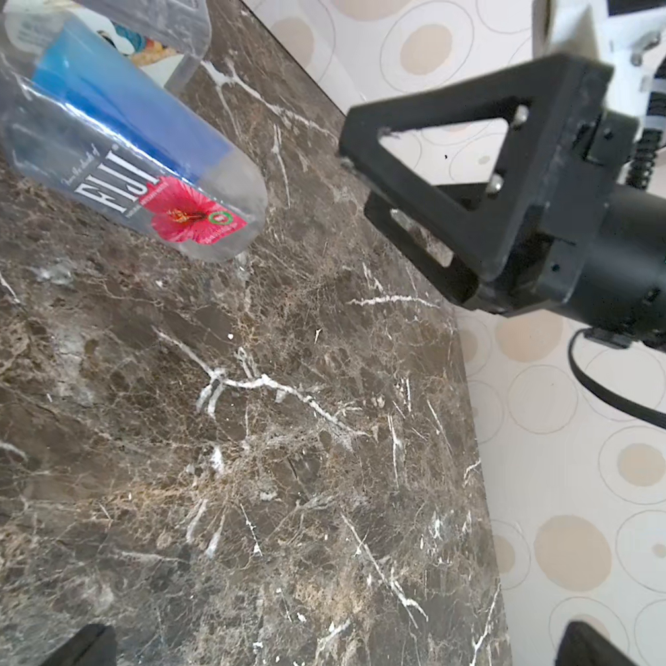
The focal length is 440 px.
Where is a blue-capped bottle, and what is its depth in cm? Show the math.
Position in the image: (94, 130)
Edge pixels: (18, 169), (119, 53)
Size in pixels = √((119 − 18)² + (169 − 53)²) = 154 px
Real size ≈ 6.7 cm
Distance = focal length × real size ÷ size in pixels = 440 × 6.7 ÷ 154 = 19.1 cm
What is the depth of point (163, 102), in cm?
21.3
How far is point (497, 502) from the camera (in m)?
0.739
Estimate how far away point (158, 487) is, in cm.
22.8
